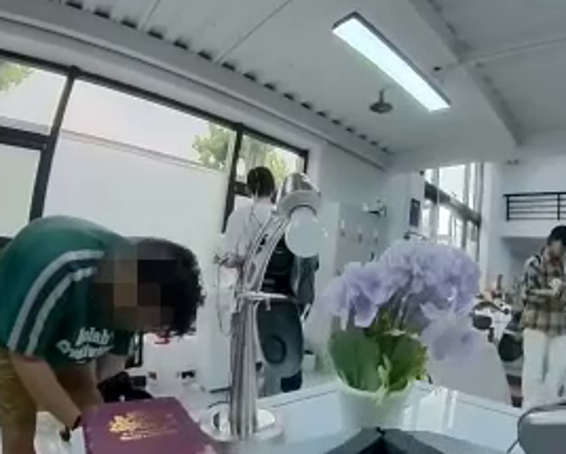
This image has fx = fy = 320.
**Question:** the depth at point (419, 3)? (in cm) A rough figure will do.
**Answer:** Point (419, 3) sits about 163cm away.

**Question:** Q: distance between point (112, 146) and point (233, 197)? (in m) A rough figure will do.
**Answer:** Looks like 1.22m.

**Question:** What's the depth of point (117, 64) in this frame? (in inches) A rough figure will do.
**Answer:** 102in, roughly.

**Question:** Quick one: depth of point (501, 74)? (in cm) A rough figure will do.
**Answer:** Maybe 213cm.

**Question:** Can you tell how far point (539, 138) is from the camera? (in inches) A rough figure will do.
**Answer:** About 105in.

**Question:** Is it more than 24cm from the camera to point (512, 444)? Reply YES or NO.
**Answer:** YES.

